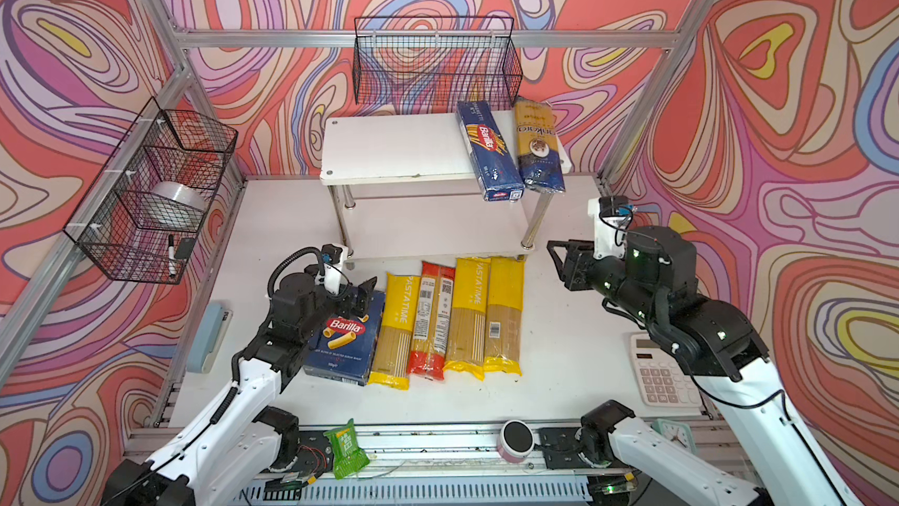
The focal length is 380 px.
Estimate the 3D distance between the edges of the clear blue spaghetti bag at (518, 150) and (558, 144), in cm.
8.6
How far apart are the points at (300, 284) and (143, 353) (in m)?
0.464
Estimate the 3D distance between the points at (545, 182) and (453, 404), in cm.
51.2
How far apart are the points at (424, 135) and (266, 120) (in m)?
0.535
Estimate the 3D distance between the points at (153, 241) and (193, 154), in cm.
34.2
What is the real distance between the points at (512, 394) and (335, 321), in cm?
41.4
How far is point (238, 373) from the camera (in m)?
0.540
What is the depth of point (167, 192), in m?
0.747
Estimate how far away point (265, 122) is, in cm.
111.6
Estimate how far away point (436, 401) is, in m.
0.823
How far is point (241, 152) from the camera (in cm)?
118.5
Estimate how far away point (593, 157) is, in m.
1.246
